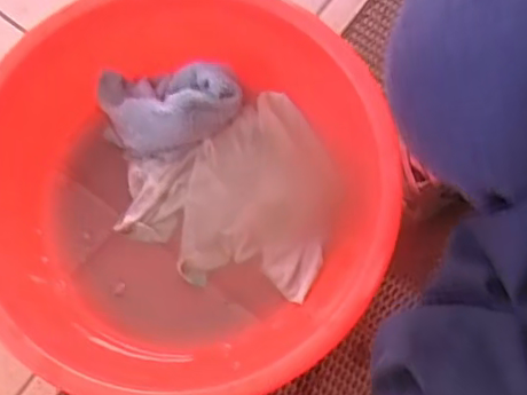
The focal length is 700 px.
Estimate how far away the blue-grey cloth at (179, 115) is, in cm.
66.1
